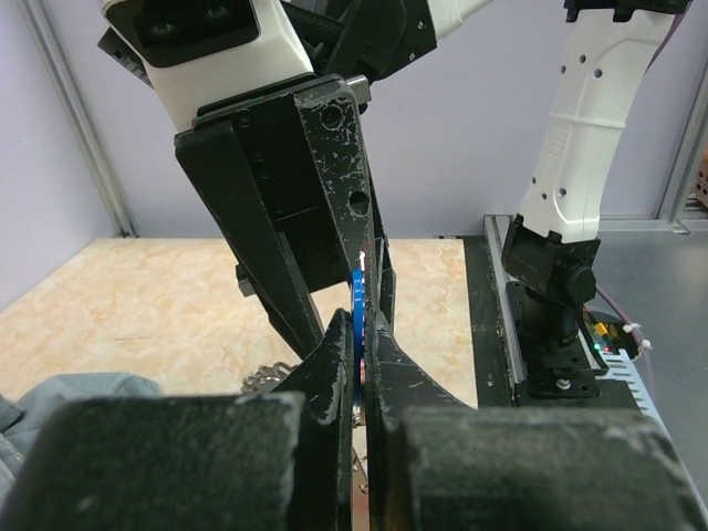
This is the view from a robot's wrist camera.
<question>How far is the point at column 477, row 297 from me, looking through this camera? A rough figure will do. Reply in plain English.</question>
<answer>Looking through the camera, the point at column 477, row 297 is about 61 centimeters away.</answer>
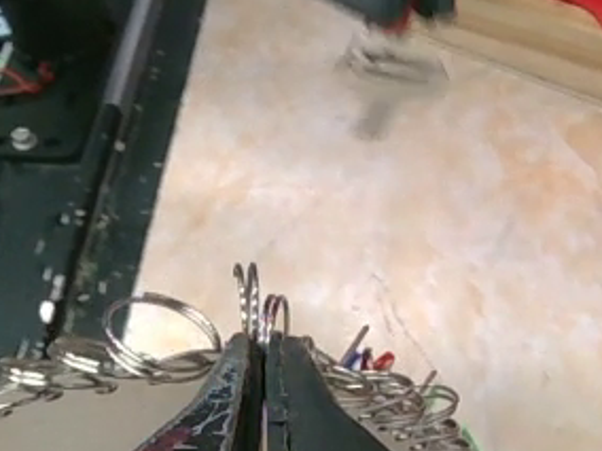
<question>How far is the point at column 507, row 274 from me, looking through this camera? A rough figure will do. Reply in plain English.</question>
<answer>Looking through the camera, the point at column 507, row 274 is about 43 centimeters away.</answer>
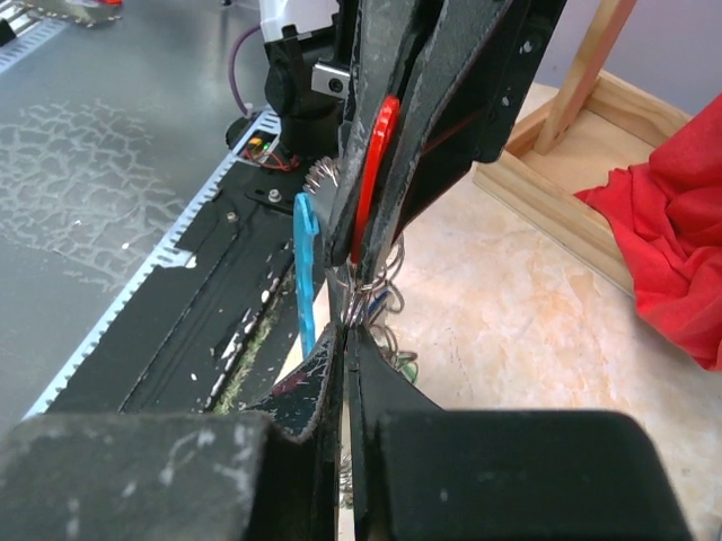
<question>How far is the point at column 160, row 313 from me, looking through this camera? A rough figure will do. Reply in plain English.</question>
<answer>Looking through the camera, the point at column 160, row 313 is about 40 centimeters away.</answer>
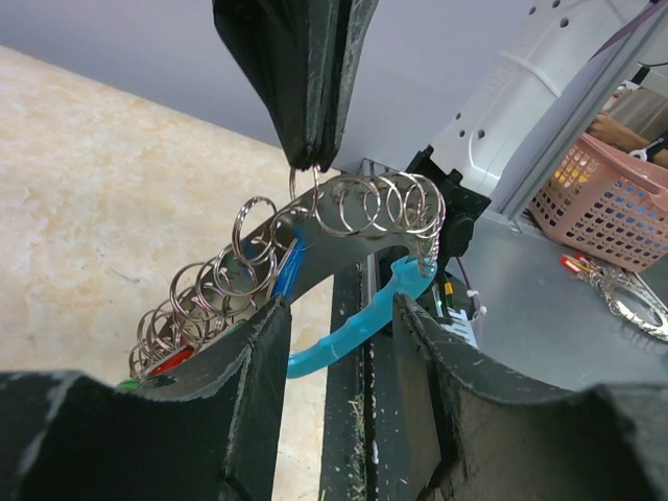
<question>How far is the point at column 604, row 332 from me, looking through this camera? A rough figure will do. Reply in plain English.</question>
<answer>Looking through the camera, the point at column 604, row 332 is about 58 centimeters away.</answer>
